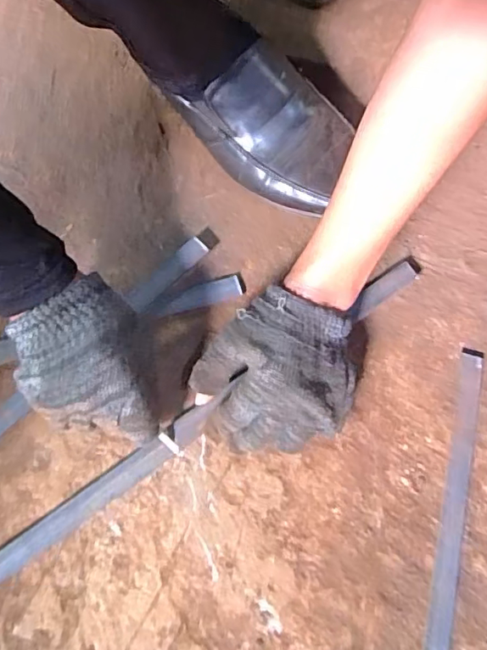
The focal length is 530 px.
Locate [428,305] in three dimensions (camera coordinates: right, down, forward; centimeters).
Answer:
(16.2, -1.9, 45.7)

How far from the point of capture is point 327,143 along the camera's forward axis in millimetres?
429

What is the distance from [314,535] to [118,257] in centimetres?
27.8

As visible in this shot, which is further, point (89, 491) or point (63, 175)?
point (63, 175)

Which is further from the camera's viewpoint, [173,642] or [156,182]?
[156,182]

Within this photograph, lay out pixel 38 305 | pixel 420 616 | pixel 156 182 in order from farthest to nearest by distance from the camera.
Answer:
pixel 156 182 → pixel 420 616 → pixel 38 305

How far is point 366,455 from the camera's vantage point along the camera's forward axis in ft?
1.44

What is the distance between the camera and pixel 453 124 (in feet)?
0.99

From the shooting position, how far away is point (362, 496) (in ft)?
1.42

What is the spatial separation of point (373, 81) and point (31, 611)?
0.53m

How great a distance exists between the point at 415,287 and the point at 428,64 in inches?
8.54

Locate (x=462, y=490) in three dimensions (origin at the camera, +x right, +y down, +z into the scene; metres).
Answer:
(0.173, 0.126, 0.426)

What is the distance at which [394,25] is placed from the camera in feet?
1.69

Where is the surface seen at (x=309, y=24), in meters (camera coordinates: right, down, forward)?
(0.068, -0.311, 0.513)

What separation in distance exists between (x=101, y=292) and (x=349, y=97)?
0.30 m

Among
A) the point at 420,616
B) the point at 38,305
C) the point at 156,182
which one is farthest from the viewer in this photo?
the point at 156,182

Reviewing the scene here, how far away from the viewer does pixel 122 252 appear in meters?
0.48

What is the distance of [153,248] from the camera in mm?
473

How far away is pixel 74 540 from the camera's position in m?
0.43

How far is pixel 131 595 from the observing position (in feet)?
1.39

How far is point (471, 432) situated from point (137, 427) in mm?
261

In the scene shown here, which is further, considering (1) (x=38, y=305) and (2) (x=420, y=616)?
(2) (x=420, y=616)

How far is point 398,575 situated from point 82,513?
9.49 inches
